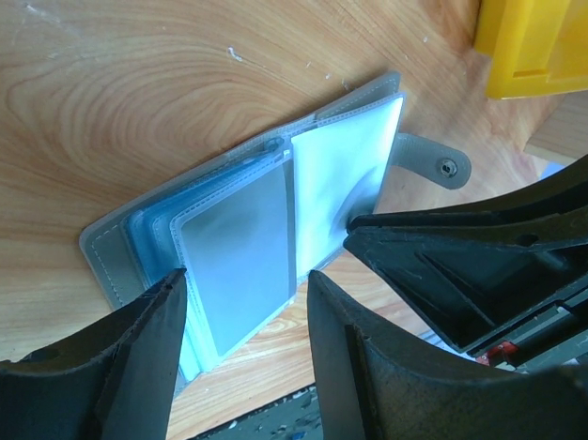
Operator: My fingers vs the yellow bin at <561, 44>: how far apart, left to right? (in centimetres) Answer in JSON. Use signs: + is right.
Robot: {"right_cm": 17.5}
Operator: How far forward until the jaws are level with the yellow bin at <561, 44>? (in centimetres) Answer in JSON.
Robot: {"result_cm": 14.1}
